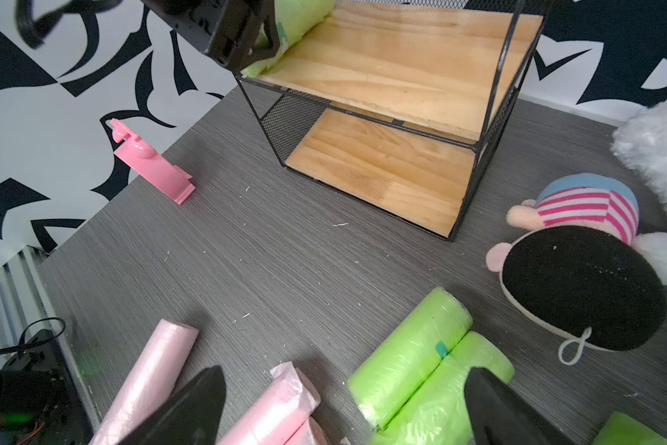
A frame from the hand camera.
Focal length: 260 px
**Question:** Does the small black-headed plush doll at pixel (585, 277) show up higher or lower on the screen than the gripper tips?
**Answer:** higher

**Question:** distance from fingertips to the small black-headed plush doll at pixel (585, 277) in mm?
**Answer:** 217

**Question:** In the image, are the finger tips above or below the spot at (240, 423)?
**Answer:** above

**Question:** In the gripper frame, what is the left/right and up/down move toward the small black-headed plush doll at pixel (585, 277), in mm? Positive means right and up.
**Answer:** [185, -36]

